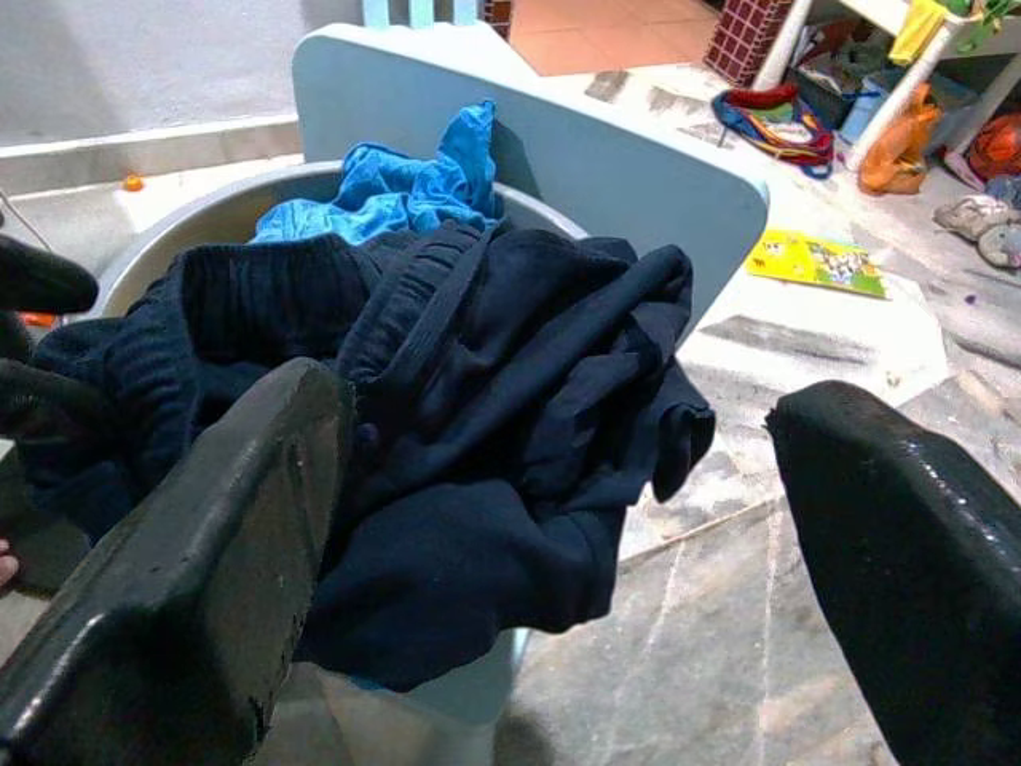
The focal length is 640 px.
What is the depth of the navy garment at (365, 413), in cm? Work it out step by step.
Actual span ≈ 17.9 cm
Edges: (350, 246), (391, 686)
Span in the image = √((391 − 350)² + (686 − 246)²) = 442 px
Distance = focal length × actual span / span in the image = 640 × 17.9 / 442 = 25.9 cm
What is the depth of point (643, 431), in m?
0.300
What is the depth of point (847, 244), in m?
1.404
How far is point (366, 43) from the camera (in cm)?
45.1
